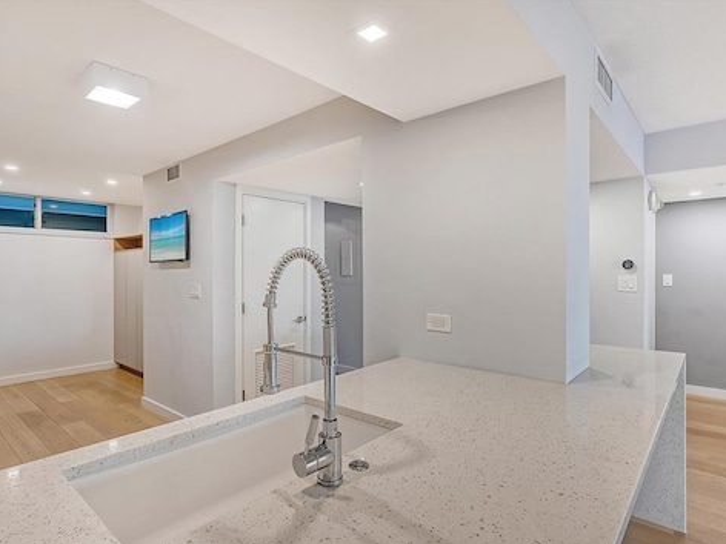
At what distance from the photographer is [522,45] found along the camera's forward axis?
151 cm

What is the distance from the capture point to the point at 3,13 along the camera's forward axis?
154cm

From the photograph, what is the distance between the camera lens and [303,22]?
135 centimetres

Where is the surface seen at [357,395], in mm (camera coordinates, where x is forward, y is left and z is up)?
(1583, 24, -464)

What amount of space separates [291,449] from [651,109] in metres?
3.15

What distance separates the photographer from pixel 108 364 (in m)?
5.81

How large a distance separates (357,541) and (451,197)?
1.63 metres

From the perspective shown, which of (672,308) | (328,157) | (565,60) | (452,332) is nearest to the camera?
(565,60)

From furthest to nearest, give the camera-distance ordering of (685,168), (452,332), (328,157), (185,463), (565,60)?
1. (685,168)
2. (328,157)
3. (452,332)
4. (565,60)
5. (185,463)

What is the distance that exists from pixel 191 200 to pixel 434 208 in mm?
2429

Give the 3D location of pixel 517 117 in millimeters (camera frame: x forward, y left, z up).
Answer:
(1872, -667, 672)

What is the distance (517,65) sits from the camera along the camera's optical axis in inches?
64.9

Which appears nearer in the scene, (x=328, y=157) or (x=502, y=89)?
(x=502, y=89)

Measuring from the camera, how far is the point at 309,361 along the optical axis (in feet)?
14.4

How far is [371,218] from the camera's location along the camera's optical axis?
2.36 metres

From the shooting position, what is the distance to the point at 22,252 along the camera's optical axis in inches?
199

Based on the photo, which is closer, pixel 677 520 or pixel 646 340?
pixel 677 520

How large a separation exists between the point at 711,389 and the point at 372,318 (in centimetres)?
422

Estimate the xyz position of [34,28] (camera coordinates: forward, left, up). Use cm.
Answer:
(164, 133, 99)

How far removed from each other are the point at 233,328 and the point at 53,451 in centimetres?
163

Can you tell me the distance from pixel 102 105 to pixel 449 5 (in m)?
2.12

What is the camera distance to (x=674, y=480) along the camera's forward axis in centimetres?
224

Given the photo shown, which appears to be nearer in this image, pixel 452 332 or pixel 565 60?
pixel 565 60
